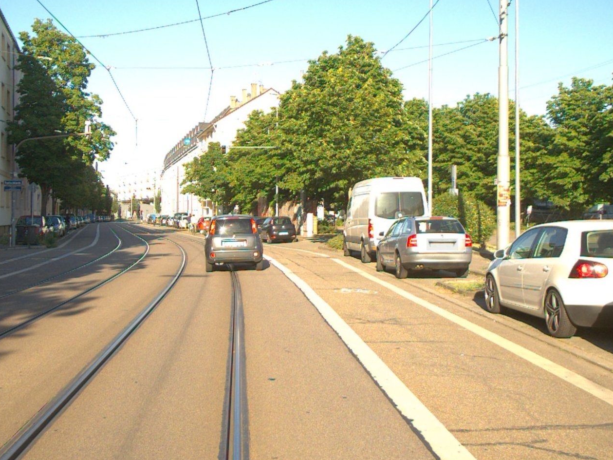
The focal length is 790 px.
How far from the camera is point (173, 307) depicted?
43.2 ft

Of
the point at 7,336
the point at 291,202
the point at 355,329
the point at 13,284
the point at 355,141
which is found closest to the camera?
the point at 7,336

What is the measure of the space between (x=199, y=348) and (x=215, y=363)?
1010mm

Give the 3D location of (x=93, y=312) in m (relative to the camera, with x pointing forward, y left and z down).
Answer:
(12.46, 3.41, 1.26)

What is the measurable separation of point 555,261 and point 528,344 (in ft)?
4.70

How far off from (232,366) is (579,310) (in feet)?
15.1

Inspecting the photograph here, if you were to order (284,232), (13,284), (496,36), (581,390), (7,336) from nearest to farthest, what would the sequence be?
(581,390)
(7,336)
(13,284)
(496,36)
(284,232)

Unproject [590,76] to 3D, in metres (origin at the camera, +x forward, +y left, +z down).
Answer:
(57.06, -20.12, -10.39)

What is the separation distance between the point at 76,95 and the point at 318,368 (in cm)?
4738

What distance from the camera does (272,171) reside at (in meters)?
54.1

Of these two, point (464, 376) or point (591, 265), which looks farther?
point (591, 265)

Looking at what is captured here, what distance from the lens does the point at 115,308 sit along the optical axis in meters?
12.9

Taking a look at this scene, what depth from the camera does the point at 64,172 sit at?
52423 millimetres

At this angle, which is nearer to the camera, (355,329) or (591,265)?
(591,265)

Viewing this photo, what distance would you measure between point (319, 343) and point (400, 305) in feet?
14.1

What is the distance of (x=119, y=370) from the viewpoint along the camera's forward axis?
25.5ft

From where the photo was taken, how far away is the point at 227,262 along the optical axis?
21.5 meters

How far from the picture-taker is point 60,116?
5178 cm

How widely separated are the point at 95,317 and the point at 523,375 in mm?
6566

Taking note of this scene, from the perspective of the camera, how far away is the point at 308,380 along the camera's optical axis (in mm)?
7421

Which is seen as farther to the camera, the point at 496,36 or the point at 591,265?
the point at 496,36

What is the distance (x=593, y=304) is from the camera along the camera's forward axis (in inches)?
390

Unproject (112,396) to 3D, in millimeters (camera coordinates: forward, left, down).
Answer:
(6678, 1660, 1360)
